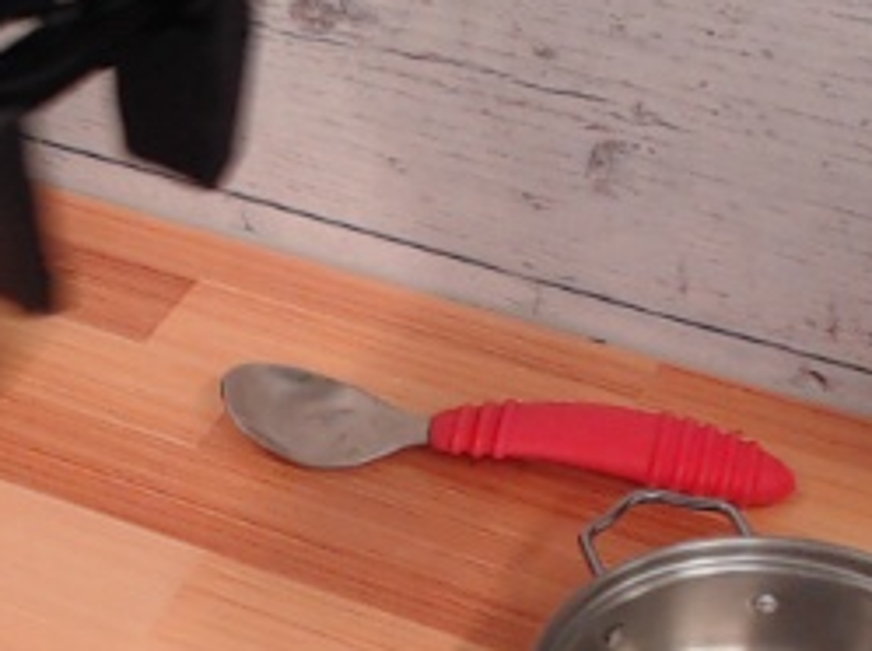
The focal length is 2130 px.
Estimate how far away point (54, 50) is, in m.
0.400
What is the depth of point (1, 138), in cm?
38.4
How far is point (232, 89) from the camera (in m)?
0.436
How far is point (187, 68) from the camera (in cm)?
43.3
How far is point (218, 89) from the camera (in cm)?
43.2
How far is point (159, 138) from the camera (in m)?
0.452
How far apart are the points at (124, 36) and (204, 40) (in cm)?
1.8
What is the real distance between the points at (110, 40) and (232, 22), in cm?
2.8
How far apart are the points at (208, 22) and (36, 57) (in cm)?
4.1
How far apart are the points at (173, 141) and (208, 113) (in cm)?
1.5
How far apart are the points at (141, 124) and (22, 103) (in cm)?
5.8
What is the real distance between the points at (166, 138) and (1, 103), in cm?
7.3
